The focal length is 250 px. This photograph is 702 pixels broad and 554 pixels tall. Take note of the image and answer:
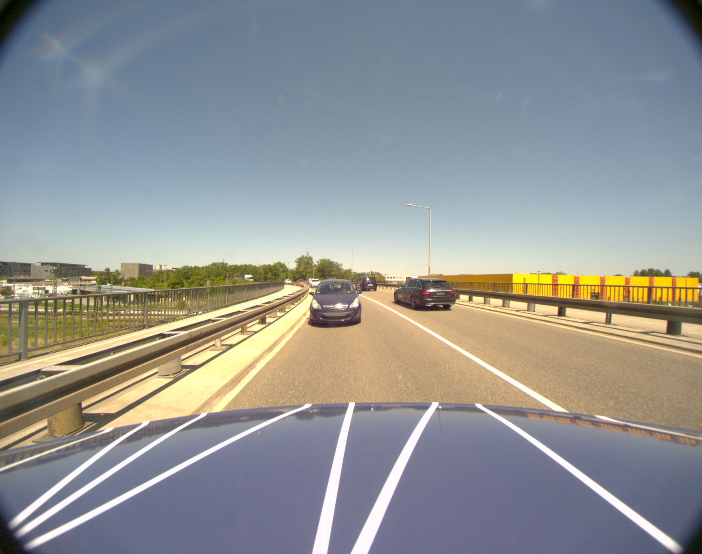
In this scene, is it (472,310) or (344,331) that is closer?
(344,331)

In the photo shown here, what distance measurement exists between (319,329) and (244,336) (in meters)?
2.42

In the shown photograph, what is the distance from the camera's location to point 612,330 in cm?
642

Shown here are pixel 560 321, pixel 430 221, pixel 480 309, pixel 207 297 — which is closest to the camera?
pixel 560 321

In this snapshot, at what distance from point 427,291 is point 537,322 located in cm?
369

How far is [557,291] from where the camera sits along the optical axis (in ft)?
36.7

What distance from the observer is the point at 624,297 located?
861 cm

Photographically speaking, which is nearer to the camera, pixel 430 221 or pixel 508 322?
pixel 508 322

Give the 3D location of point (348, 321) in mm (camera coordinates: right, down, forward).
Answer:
(-117, 1274, 7477)

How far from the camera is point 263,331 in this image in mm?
7176

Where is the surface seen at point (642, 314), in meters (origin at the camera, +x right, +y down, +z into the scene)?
(6.68, 0.80, 5.68)

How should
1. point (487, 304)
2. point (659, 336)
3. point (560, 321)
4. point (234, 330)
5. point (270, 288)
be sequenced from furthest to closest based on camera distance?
1. point (270, 288)
2. point (487, 304)
3. point (560, 321)
4. point (659, 336)
5. point (234, 330)

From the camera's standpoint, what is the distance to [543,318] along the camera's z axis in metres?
8.26

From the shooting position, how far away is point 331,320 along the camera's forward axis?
734 centimetres

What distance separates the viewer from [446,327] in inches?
305

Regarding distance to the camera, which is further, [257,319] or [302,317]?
[302,317]

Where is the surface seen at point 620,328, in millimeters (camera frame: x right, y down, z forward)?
(7119, 1299, 6542)

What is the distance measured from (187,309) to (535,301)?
39.4 feet

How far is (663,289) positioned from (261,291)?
1823cm

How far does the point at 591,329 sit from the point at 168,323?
1184cm

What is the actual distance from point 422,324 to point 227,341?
5.88 meters

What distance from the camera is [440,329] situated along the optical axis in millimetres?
7390

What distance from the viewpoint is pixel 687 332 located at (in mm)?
6048
